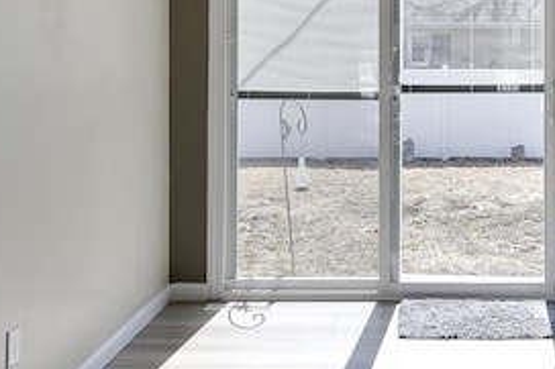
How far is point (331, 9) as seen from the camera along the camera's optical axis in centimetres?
436

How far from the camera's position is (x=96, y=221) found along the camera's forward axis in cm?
355

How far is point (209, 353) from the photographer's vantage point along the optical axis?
3.77 meters

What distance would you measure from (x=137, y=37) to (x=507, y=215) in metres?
2.15

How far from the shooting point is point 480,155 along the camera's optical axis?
4.28 m

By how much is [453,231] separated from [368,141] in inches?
27.1

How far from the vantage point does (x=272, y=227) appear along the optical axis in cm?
458

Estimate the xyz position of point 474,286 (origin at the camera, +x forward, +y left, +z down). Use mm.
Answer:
(4356, -1081, 566)

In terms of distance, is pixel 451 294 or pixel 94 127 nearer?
pixel 94 127

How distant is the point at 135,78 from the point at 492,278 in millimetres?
2159

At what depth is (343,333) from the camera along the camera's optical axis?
3.93 metres

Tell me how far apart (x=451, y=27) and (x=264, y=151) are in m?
1.25

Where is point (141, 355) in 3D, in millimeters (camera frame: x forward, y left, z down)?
(3792, 572, 740)

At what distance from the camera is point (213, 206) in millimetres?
4521

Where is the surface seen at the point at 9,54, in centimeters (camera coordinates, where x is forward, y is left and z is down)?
(274, 85, -43)

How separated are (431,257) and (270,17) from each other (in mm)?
1611

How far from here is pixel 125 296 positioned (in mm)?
3972

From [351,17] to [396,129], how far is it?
26.4 inches

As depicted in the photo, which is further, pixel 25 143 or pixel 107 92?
pixel 107 92

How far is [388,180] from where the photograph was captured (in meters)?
4.38

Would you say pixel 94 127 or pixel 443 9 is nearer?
pixel 94 127

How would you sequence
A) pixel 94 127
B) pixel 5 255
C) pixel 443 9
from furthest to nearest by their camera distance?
pixel 443 9
pixel 94 127
pixel 5 255

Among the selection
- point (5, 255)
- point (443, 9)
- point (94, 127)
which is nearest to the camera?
point (5, 255)
